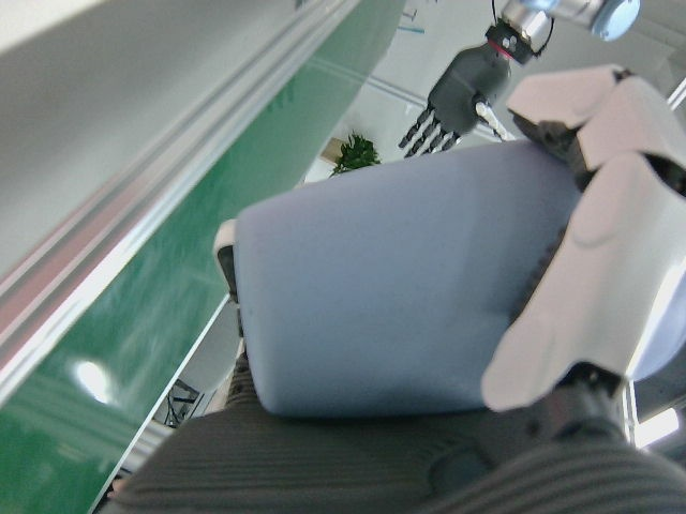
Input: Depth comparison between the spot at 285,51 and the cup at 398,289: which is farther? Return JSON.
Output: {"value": "spot at 285,51"}
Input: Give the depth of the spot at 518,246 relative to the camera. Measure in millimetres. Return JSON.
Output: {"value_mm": 96}
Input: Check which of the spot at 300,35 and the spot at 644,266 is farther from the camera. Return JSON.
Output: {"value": "spot at 300,35"}
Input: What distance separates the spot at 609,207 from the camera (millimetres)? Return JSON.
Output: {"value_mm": 78}
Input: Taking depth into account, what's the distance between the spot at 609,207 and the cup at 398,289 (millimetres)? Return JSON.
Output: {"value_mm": 38}
